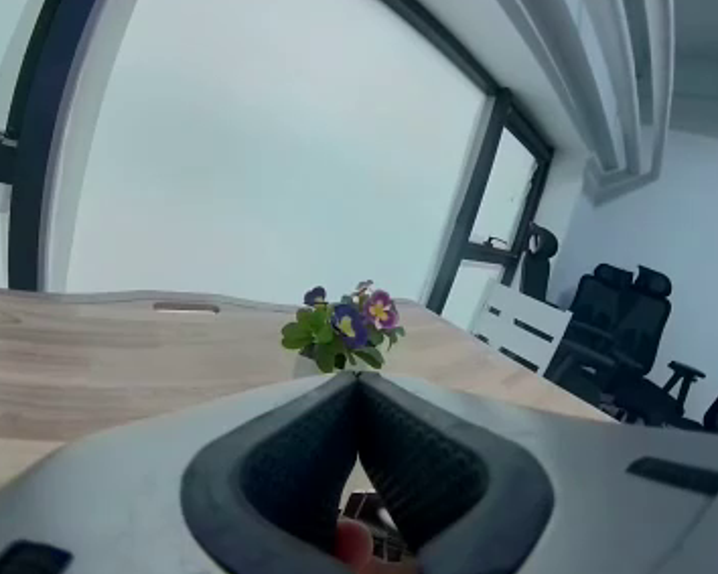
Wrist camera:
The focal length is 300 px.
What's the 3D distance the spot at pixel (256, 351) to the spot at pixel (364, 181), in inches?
Straight line: 32.8 inches.
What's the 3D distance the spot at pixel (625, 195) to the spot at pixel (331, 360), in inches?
Straight line: 129.1 inches.
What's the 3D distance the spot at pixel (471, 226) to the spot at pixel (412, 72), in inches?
Straight line: 32.7 inches.
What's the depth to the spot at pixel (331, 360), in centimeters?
Estimated at 37.1 centimeters.
